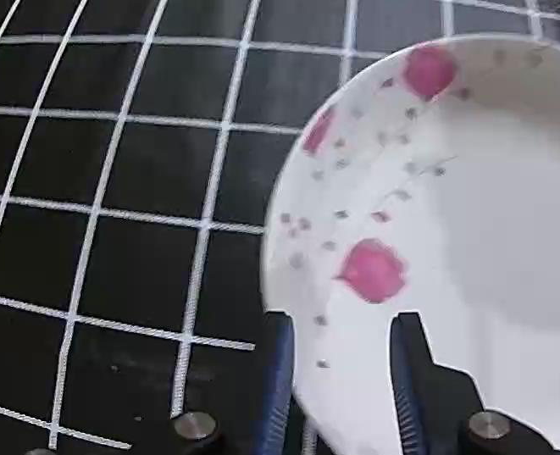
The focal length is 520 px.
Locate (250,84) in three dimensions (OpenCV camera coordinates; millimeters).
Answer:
(-15, -68, 240)

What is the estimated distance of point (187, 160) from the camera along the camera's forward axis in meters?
0.228

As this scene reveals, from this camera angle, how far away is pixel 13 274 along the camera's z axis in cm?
21.3

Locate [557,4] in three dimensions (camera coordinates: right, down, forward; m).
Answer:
(0.161, -0.130, 0.253)

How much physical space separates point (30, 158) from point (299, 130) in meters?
0.133

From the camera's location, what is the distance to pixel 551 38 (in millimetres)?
244

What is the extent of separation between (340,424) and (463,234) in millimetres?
91

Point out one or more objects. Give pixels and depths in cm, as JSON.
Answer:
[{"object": "pink-flowered plate", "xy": [508, 249], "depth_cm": 19.3}, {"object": "black checked tablecloth", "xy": [196, 96], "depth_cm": 24.0}]

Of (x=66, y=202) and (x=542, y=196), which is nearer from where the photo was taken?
(x=542, y=196)

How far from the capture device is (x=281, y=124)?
23.2cm

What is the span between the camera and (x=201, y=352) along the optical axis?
0.199m

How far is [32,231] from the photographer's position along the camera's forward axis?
22.0 centimetres

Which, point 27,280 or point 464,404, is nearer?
point 464,404

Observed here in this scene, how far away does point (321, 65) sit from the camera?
0.796 ft

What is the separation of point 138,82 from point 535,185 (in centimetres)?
19.2

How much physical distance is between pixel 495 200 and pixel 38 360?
20.3 centimetres

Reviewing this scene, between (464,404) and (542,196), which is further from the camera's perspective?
(542,196)

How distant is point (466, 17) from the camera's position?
0.250m
